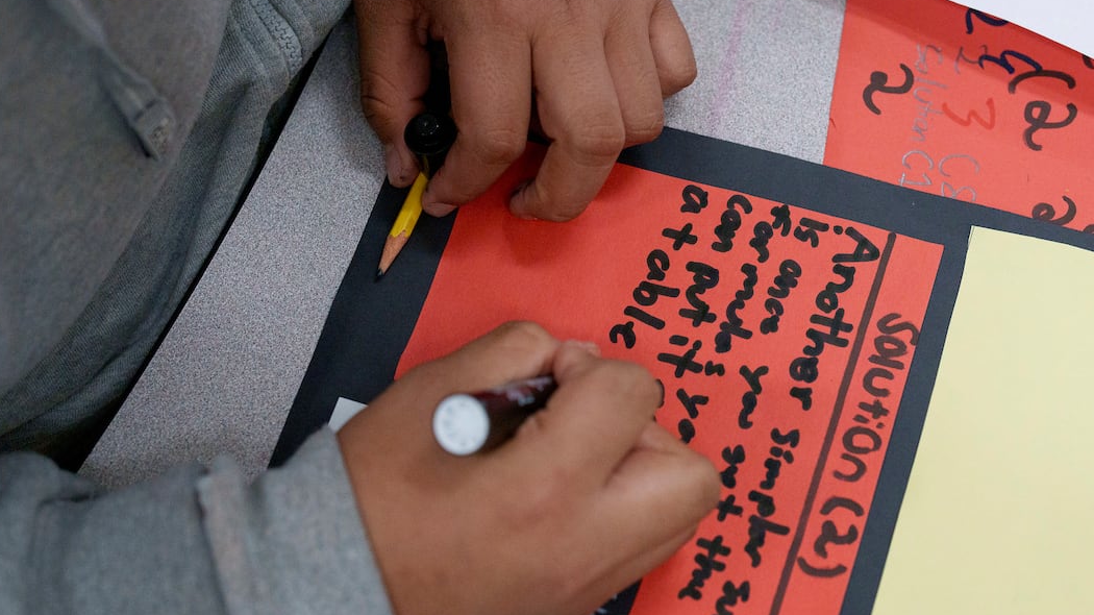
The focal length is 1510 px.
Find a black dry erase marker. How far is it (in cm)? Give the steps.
Location: (488, 415)
Edge pixels: (436, 437), (556, 385)
Size in pixels = sqrt((556 - 436)^2 + (437 - 385)^2) = 131 px
Real size ≈ 4.5 cm
Distance = focal length * real size / size in pixels = 1510 * 4.5 / 131 = 51.9 cm
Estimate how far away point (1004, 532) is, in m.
0.560
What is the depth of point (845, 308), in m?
0.597
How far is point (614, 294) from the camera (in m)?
0.603
